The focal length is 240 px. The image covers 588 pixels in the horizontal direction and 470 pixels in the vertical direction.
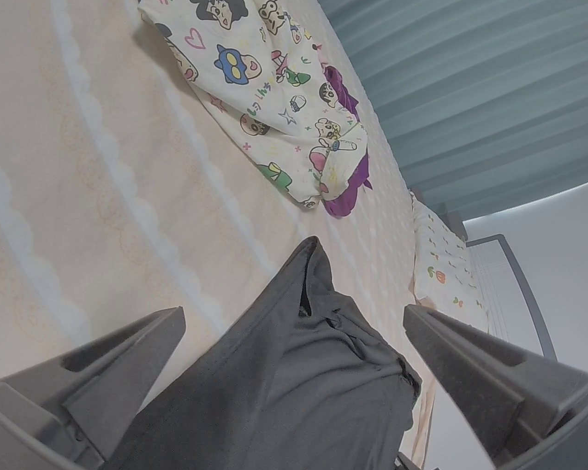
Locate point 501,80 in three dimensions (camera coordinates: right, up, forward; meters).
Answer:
(1.215, 0.832, 0.916)

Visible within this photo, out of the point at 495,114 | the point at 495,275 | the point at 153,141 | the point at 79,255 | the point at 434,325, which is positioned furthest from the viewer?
the point at 495,114

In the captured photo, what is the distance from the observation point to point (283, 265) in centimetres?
26.0

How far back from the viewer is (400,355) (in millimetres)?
475

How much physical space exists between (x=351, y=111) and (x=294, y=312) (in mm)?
354

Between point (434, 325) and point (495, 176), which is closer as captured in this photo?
point (434, 325)

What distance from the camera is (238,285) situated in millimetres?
207

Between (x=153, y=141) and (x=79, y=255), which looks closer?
(x=79, y=255)

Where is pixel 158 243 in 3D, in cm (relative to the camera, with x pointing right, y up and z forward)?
(-9.5, -0.8, 15.6)

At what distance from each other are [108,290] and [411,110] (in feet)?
5.283

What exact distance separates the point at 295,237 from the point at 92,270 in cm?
21.0

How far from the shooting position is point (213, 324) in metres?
0.179

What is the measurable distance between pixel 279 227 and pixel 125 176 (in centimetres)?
16.5

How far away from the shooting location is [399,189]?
3.134 feet

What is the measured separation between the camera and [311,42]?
12.42 inches

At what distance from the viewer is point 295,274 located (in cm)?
26.0

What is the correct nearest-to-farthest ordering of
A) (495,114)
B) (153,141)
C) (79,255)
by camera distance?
1. (79,255)
2. (153,141)
3. (495,114)

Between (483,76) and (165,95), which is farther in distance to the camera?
(483,76)

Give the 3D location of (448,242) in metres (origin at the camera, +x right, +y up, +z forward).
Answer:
(0.748, -0.058, 1.046)

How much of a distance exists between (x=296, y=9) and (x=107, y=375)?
840mm

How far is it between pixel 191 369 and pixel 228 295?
6.5 centimetres

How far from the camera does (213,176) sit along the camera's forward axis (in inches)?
8.05

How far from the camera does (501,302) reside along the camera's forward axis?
2.623ft
